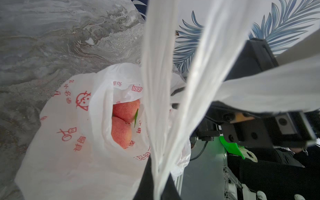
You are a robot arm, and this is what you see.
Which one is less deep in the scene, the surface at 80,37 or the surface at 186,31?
the surface at 80,37

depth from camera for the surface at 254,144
6.1 in

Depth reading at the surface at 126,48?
14.7 in

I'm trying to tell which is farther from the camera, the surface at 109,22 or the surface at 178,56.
the surface at 178,56

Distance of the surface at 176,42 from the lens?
22.6 in

